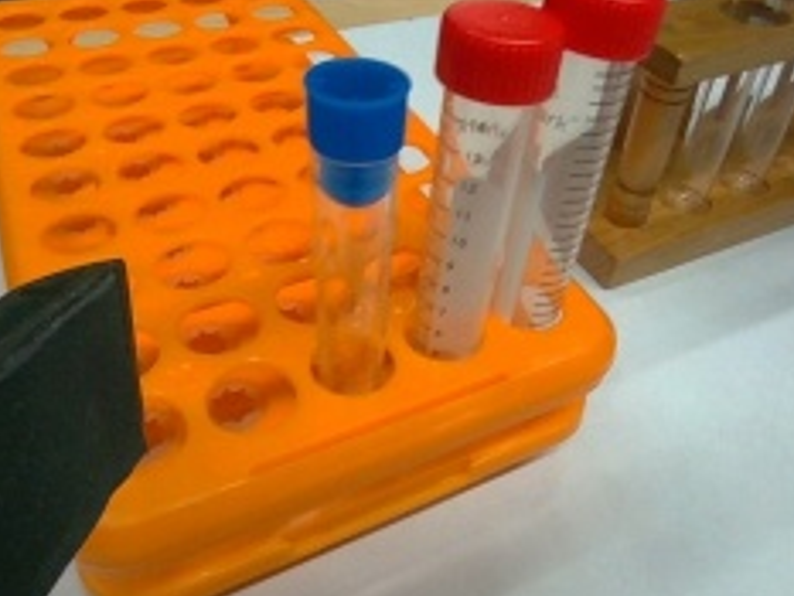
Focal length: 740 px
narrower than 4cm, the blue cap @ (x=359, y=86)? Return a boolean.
true
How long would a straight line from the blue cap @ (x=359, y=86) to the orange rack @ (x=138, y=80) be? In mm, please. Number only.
159
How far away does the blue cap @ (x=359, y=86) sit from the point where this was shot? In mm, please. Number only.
116
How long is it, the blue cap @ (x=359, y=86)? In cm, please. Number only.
2.3
